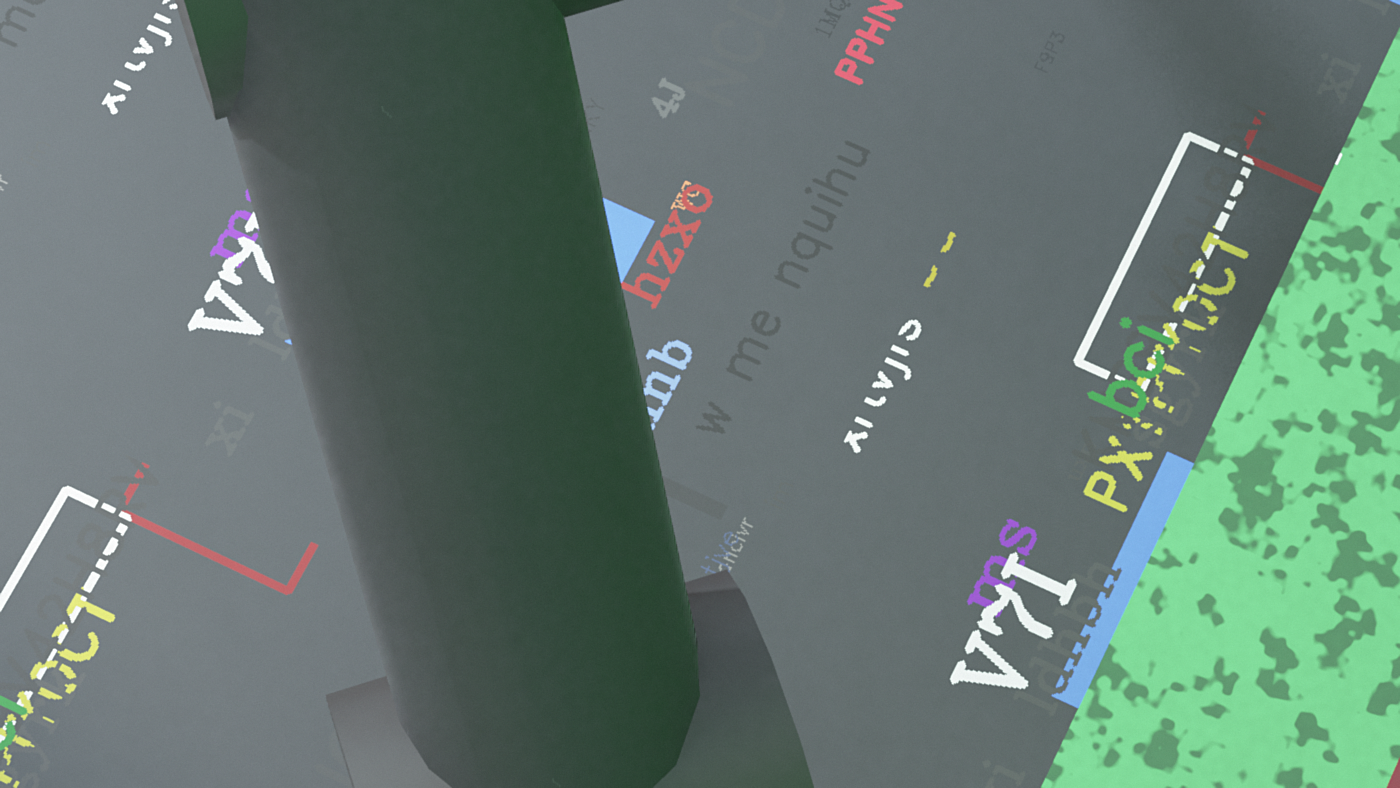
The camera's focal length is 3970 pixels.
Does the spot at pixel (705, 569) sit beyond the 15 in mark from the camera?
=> yes
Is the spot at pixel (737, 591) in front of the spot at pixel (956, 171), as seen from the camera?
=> yes
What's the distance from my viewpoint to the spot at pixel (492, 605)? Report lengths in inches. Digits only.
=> 20.8
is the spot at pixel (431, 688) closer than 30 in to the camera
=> yes
